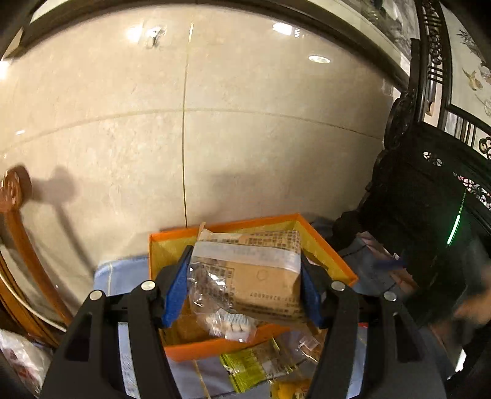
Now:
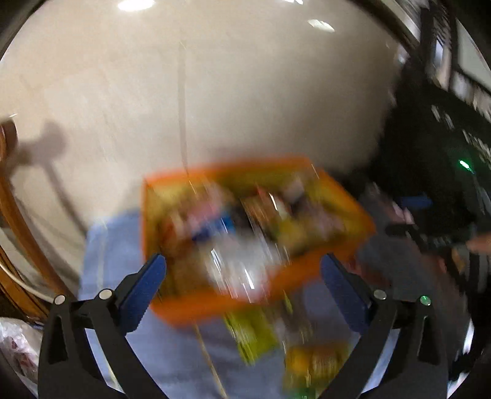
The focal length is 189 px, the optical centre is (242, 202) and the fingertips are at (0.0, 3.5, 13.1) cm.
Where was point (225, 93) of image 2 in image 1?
[222, 154]
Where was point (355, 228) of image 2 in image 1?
[339, 276]
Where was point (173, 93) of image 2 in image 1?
[174, 152]
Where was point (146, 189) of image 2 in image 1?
[150, 241]
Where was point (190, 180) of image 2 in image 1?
[191, 236]
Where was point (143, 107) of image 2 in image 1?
[146, 162]
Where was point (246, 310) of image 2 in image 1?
[239, 351]
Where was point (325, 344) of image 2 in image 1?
[306, 379]
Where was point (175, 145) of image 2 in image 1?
[177, 201]
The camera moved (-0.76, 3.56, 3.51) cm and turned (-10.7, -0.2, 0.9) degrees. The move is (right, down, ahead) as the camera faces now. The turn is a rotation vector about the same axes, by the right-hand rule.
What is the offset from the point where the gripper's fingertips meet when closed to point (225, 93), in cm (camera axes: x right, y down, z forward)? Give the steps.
In image 1: (222, 154)
Lens distortion: too large to triangulate
Depth ~ 27.5 cm
Right of the camera ~ -2.8 cm
Down from the camera ~ -18.1 cm
Offset = (right, down, depth) - fingertips = (-2.8, -18.1, 27.5) - (0.0, 3.5, 13.1) = (-2.8, -21.6, 14.4) cm
Is that point where the fingertips would close? no
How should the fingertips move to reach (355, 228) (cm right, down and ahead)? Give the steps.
In image 1: (339, 276)
Lens distortion: too large to triangulate
Depth ~ 28.9 cm
Right of the camera ~ 19.8 cm
Down from the camera ~ 4.6 cm
Offset = (right, down, depth) - fingertips = (19.8, 4.6, 28.9) - (0.0, 3.5, 13.1) = (19.8, 1.1, 15.8) cm
Is that point where the fingertips would close? no
